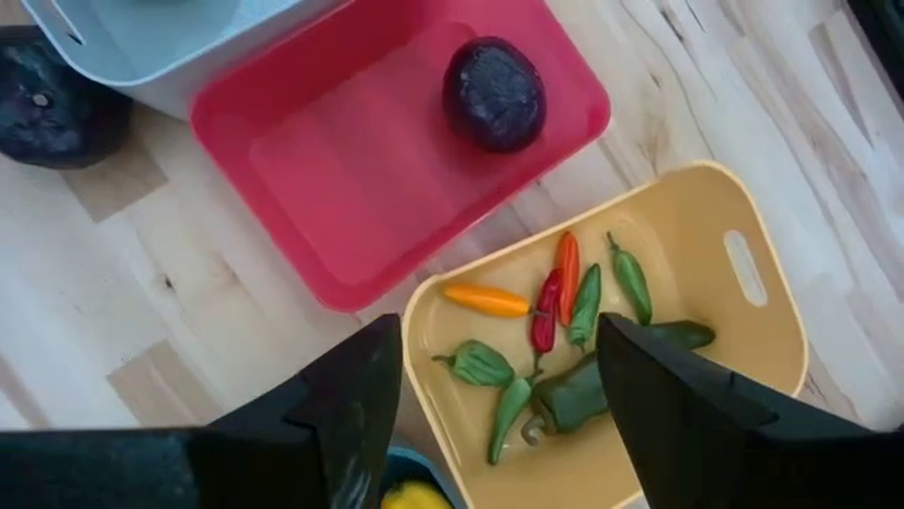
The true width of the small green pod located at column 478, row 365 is 0.026 m.
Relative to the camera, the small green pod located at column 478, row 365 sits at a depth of 0.281 m.
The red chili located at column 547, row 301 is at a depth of 0.294 m.
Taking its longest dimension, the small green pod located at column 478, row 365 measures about 0.040 m.
